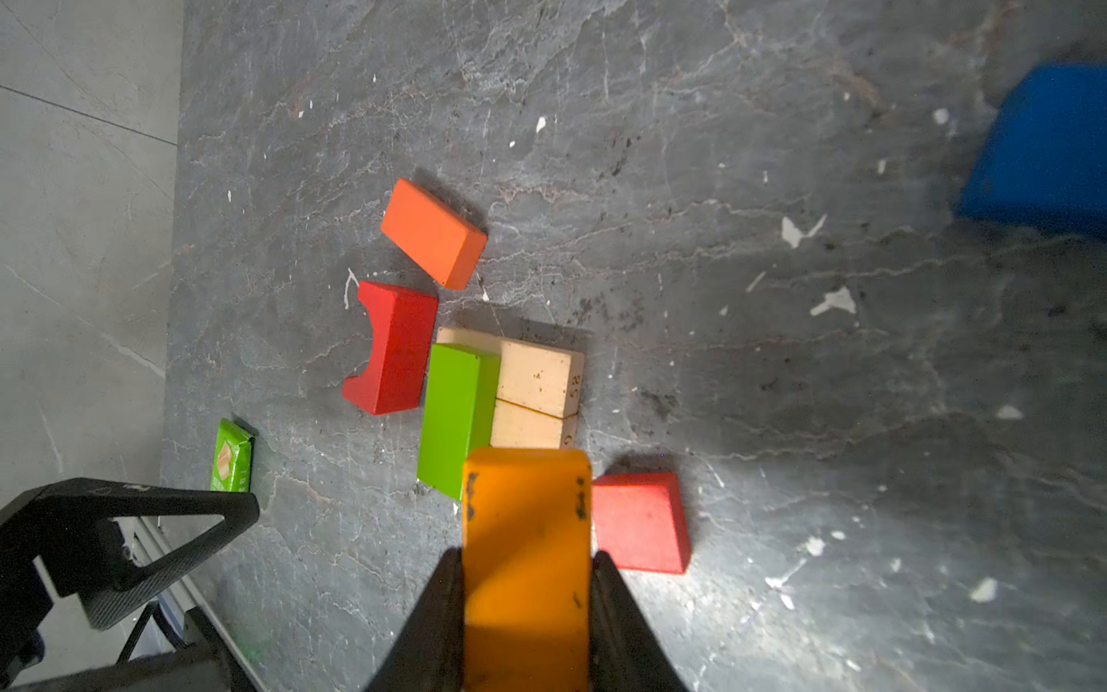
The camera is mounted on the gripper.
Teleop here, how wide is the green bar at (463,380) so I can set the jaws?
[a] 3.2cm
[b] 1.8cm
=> [a]
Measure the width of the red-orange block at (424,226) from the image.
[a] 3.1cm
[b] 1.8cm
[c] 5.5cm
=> [a]
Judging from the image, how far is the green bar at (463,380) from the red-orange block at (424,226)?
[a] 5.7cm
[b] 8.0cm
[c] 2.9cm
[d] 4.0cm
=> [b]
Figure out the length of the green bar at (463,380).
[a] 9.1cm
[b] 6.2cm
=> [b]
